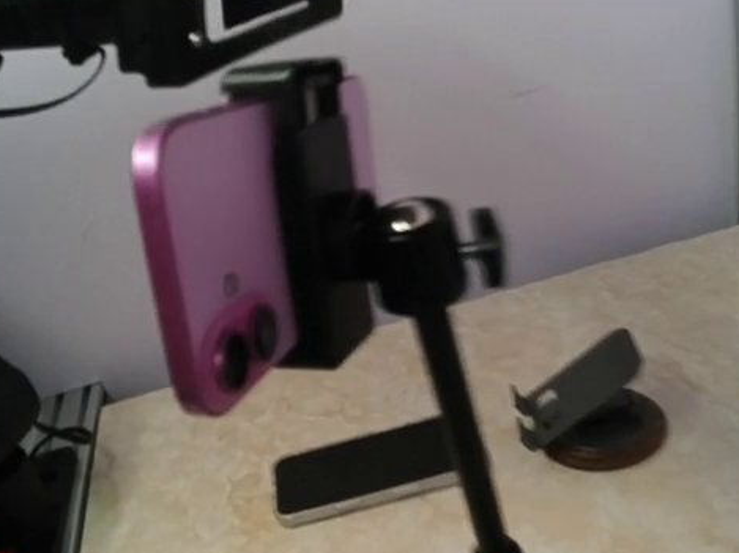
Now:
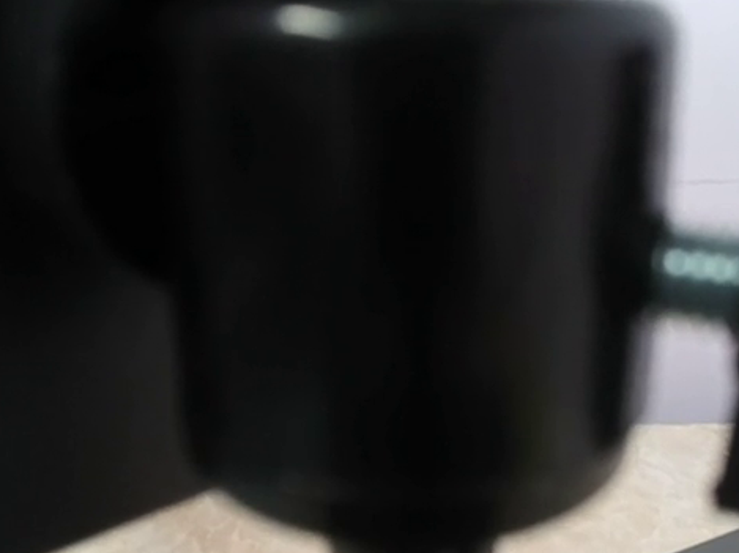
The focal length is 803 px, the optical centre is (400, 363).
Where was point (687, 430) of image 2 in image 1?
[572, 276]
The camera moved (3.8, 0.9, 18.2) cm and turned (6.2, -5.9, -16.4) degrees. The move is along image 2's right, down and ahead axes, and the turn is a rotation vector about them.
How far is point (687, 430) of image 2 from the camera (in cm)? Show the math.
In image 1: (572, 276)
Lens distortion: too large to triangulate
Depth: about 58.3 cm
